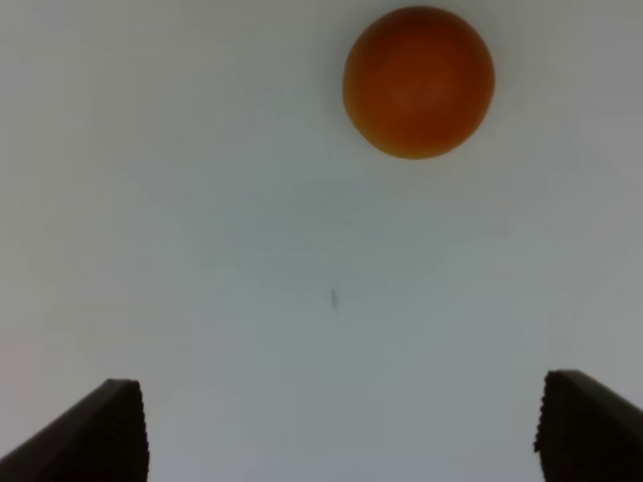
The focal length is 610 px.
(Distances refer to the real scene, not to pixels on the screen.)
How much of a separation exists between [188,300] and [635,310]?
0.805 ft

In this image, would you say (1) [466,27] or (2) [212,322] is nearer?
(1) [466,27]

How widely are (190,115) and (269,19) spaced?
0.219ft

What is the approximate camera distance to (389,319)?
34.4cm

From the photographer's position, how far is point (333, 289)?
344 mm

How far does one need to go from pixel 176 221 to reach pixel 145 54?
92mm

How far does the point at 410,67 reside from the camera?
0.863ft

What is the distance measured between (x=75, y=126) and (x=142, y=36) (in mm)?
62

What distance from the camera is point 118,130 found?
0.342 metres

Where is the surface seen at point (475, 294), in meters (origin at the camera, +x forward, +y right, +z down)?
(0.336, 0.087, 0.030)

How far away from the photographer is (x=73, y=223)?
1.160 feet

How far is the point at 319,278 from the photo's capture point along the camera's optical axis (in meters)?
0.343

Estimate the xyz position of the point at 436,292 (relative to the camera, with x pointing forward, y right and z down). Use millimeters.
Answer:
(338, 66, 30)

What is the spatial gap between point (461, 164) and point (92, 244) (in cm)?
21.2

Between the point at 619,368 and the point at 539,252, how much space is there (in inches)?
3.05

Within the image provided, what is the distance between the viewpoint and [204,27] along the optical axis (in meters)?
0.328

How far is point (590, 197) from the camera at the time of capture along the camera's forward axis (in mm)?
322

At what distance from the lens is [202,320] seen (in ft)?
1.164

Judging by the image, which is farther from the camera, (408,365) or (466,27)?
(408,365)

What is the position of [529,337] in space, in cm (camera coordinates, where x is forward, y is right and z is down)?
(33.7, 11.6, 5.4)

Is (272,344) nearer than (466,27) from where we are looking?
No
